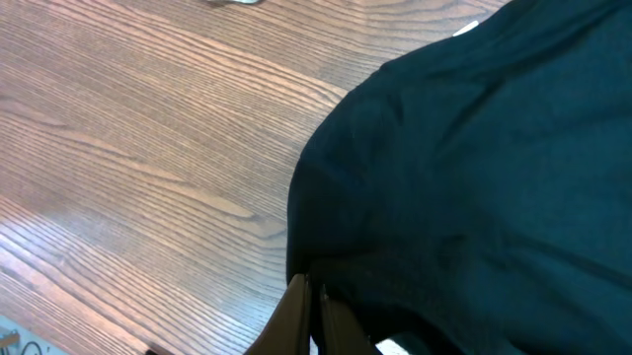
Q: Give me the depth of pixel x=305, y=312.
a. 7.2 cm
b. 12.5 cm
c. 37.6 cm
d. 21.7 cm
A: a. 7.2 cm
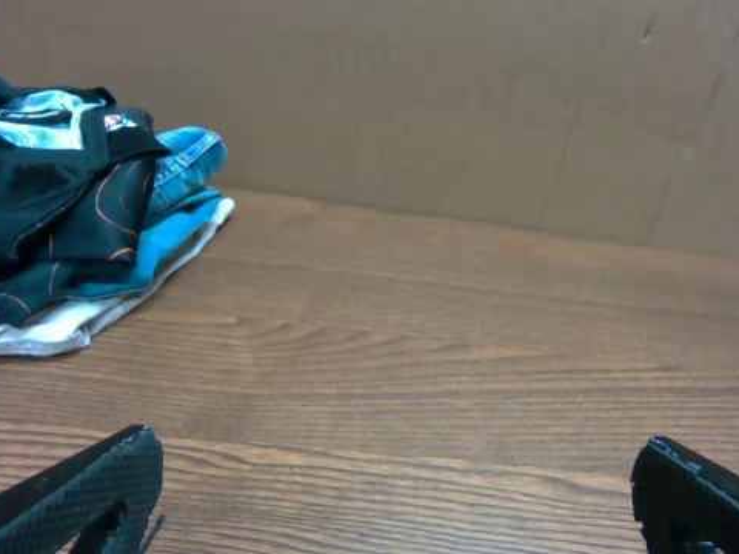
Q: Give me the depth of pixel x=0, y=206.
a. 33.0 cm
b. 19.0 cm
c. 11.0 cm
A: a. 33.0 cm
